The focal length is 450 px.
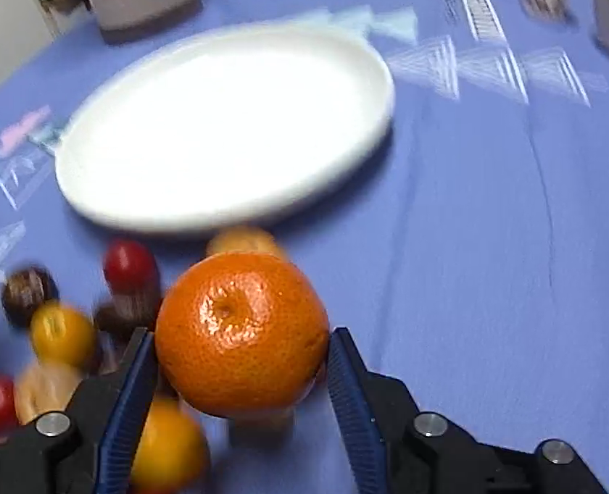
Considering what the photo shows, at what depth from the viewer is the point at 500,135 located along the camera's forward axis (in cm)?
29.0

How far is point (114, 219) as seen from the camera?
0.236 meters

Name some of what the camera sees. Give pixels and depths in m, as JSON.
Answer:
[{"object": "plate", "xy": [223, 130], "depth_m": 0.328}, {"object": "orange mandarin", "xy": [242, 332], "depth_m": 0.103}]

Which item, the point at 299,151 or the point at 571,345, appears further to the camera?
the point at 299,151

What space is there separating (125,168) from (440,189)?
0.226 m

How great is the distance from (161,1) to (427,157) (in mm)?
440

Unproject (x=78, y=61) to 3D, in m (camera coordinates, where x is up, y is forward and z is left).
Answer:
(0.263, 0.530, 0.312)

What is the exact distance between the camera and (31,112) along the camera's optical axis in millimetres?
443

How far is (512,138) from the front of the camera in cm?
28.6

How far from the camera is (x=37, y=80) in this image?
510mm

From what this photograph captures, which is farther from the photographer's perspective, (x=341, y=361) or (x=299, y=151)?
(x=299, y=151)

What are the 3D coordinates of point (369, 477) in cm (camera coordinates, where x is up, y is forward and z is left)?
(-4.3, 7.5, -1.3)

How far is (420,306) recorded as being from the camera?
215 mm

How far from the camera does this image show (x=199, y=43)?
387mm

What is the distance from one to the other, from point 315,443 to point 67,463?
13.2 centimetres

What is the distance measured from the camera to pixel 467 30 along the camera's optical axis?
0.410 m

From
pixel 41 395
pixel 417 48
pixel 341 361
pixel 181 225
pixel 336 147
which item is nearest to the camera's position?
pixel 341 361

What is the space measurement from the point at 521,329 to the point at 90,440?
0.632 feet
